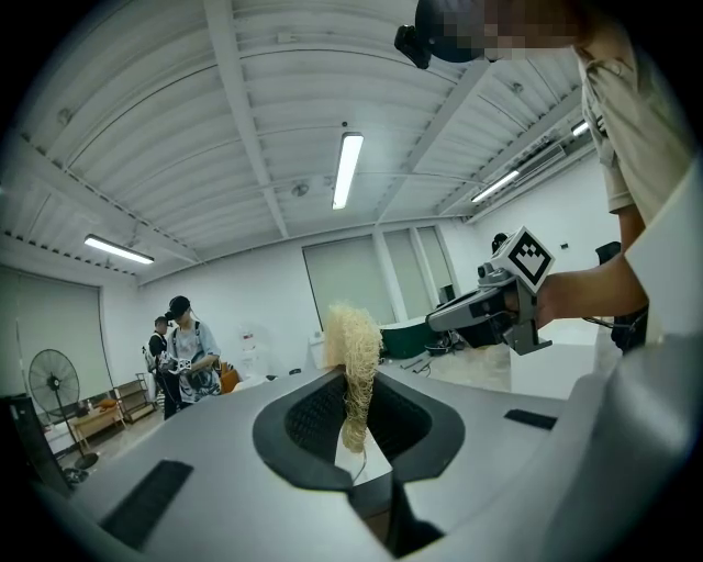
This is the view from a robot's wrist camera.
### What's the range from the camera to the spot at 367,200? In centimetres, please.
283.9 cm.

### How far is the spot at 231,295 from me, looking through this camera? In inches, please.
109.7 in.

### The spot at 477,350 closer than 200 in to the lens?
Yes.

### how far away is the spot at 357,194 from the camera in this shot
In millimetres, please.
2598 mm.

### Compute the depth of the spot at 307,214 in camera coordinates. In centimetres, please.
276.8 cm.

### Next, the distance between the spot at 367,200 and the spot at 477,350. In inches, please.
122.7 in.

